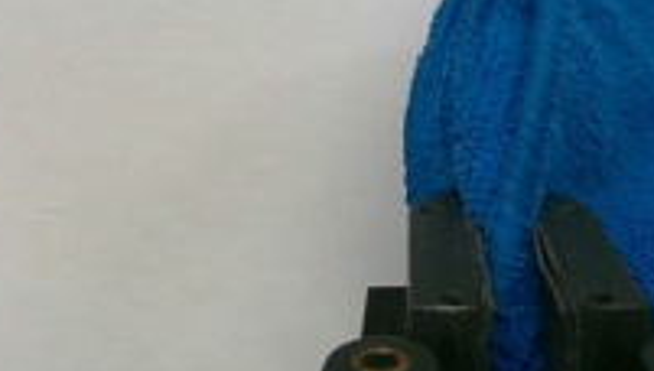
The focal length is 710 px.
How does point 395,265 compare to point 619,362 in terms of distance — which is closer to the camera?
point 619,362

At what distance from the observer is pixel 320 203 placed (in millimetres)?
187

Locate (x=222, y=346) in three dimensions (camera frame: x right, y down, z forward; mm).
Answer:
(-24, 38, 170)

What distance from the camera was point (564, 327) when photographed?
0.07 m

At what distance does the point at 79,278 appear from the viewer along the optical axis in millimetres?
187

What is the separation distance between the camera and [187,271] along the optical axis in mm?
183

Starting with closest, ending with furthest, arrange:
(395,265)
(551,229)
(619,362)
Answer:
(619,362), (551,229), (395,265)

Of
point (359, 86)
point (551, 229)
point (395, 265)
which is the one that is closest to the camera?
point (551, 229)

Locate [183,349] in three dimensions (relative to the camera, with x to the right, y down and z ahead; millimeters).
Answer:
(-33, 39, 171)

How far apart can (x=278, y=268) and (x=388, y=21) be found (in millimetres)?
87

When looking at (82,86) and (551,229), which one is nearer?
(551,229)

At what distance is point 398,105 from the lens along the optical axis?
200 millimetres

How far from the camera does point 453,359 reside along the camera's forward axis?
7.3 centimetres

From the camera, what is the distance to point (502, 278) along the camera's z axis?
3.49 inches

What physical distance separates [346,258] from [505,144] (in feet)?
0.26

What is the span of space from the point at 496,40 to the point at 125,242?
0.11 metres

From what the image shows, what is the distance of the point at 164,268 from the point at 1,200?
0.174ft

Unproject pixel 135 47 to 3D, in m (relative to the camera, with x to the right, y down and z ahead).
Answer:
(-0.057, -0.042, 0.227)

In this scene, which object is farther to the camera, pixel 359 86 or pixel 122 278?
pixel 359 86

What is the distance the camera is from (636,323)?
7.1 centimetres

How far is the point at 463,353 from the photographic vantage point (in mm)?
73

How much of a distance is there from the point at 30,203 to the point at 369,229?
0.09 m

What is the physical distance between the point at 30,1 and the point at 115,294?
0.378 feet
